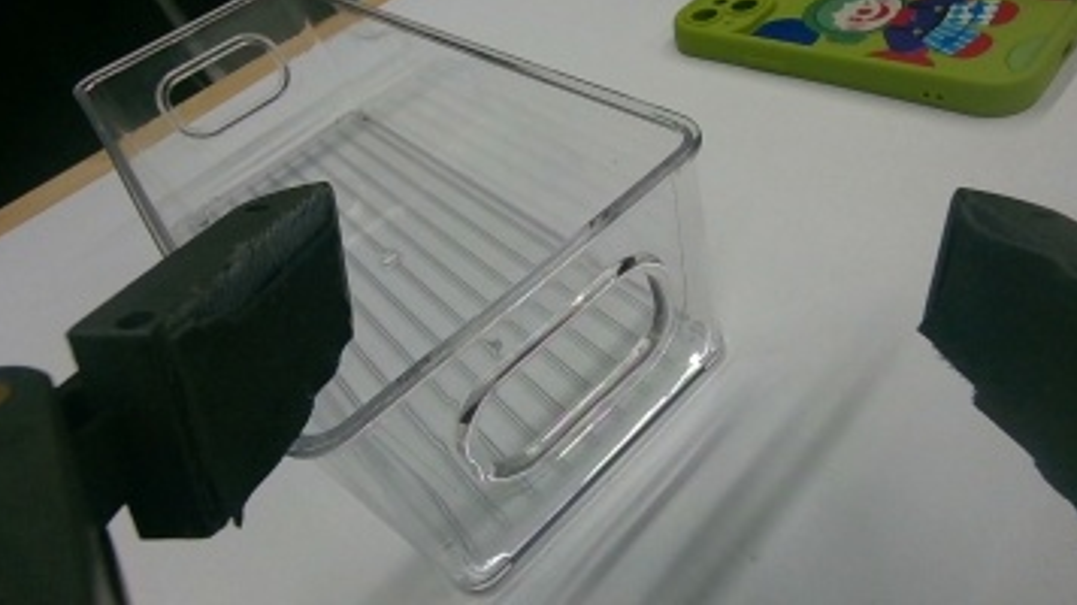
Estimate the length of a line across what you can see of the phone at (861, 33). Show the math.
True size ≈ 15.3 cm
Edges: (676, 18), (1071, 50)
Apparent size = √((1071 - 676)² + (50 - 18)²) = 396 px
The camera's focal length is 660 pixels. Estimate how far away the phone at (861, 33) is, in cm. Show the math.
Distance from the camera = focal length × true size / apparent size = 660 × 15.3 / 396 = 25.5 cm
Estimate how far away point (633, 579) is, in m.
0.148
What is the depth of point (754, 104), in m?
0.262
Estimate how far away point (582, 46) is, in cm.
33.4
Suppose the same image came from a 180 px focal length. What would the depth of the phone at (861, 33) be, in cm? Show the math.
Distance from the camera = focal length × true size / apparent size = 180 × 15.3 / 396 = 7.0 cm
